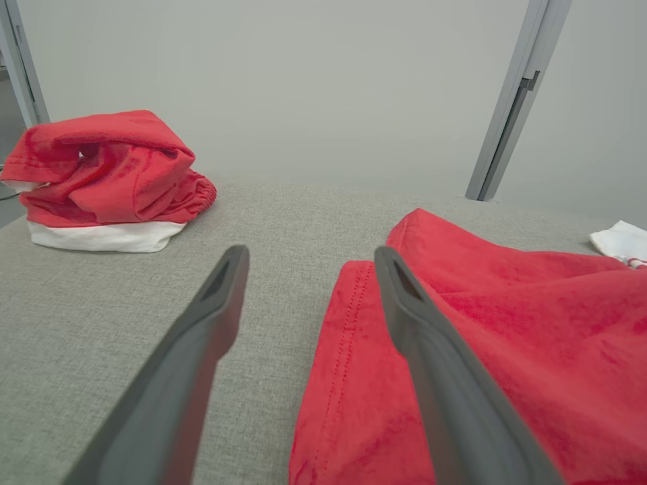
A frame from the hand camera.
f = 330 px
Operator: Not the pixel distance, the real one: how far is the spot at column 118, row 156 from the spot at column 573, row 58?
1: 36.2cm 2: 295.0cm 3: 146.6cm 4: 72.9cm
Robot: 4
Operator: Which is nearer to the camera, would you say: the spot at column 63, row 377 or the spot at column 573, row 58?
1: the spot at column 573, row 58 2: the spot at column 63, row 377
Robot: 2
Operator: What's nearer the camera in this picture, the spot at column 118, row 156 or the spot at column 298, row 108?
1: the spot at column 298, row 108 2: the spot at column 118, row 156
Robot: 2
